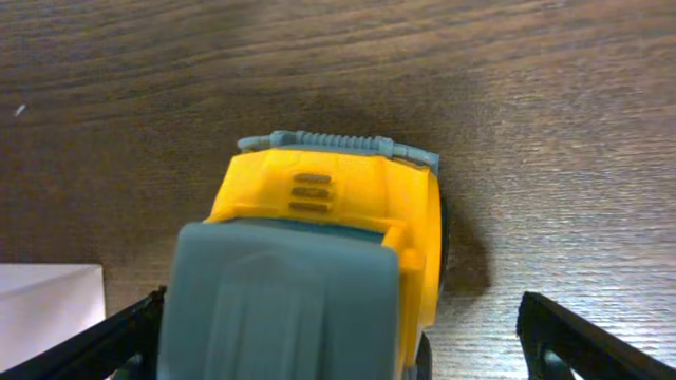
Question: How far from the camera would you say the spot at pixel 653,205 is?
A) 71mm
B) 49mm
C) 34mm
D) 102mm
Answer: D)

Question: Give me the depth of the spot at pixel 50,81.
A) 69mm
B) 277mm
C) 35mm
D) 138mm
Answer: D)

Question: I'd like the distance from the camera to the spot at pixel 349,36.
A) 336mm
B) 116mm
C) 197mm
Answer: B)

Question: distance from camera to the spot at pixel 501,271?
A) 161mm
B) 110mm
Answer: B)

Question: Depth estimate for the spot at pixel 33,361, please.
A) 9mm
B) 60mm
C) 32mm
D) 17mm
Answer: B)

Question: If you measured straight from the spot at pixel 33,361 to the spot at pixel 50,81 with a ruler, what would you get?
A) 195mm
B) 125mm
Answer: B)

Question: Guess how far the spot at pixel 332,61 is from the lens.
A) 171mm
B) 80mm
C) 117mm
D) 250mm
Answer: C)

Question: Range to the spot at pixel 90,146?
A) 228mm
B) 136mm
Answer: B)

